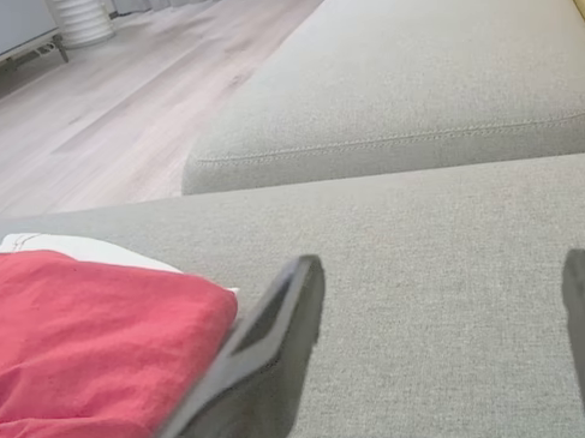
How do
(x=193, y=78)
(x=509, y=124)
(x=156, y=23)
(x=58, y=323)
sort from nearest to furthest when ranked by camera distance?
1. (x=58, y=323)
2. (x=509, y=124)
3. (x=193, y=78)
4. (x=156, y=23)

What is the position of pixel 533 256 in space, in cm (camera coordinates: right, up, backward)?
(14.3, -2.2, -33.2)

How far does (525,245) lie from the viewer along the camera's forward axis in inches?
13.52

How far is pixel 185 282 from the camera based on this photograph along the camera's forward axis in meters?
0.337

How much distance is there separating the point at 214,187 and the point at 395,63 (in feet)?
0.931

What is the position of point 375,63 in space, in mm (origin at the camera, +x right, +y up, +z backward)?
(111, 211, -797)

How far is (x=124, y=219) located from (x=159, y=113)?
1.659 metres

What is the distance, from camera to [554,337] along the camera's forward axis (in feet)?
0.900

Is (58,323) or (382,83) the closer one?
(58,323)

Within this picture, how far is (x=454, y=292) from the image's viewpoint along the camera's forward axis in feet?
1.068

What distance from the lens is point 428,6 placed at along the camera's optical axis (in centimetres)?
100.4

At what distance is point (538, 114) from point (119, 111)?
6.325 feet

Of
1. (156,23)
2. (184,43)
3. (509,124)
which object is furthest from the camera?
(156,23)

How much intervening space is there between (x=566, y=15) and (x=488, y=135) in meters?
0.398

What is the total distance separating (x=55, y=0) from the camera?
3410mm

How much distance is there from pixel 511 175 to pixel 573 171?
48 mm

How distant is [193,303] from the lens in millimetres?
329

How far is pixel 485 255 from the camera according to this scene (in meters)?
0.347

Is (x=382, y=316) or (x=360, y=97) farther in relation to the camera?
(x=360, y=97)

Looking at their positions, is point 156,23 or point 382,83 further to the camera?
point 156,23

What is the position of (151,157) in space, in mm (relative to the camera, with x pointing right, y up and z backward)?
(-382, 173, -1803)

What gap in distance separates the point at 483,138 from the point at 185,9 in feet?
12.240

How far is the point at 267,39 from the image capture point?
9.043 ft
